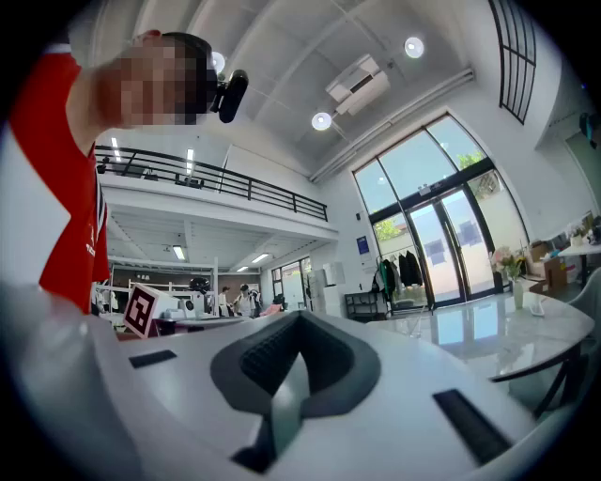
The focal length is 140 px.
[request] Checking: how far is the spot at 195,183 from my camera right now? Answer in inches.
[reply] 96.0 in
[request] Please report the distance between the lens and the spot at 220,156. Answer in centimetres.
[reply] 397.9 cm
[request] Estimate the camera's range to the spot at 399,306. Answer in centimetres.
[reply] 294.3 cm
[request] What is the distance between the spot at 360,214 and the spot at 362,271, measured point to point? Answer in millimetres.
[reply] 1532 mm
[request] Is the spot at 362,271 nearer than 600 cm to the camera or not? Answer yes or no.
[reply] Yes
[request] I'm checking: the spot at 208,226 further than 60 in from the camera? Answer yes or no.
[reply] Yes
